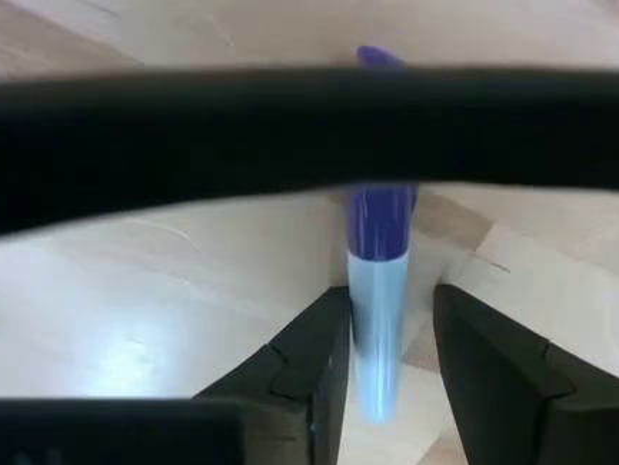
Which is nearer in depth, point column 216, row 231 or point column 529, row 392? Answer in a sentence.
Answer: Looking at point column 216, row 231 and point column 529, row 392, what sits nearer the lens is point column 529, row 392.
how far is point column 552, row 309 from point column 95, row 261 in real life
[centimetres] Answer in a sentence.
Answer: The 3D distance between point column 95, row 261 and point column 552, row 309 comes to 9.8 cm.
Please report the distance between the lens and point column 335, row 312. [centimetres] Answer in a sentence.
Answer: The distance from the camera to point column 335, row 312 is 8.8 cm.
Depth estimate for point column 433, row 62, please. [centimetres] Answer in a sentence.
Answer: The distance between the lens and point column 433, row 62 is 7.7 cm.
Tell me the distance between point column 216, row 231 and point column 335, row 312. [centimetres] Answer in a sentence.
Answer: A string stretched from point column 216, row 231 to point column 335, row 312 would measure 2.8 cm.
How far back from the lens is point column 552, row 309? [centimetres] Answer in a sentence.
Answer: Relative to the camera, point column 552, row 309 sits at a depth of 10.0 cm.
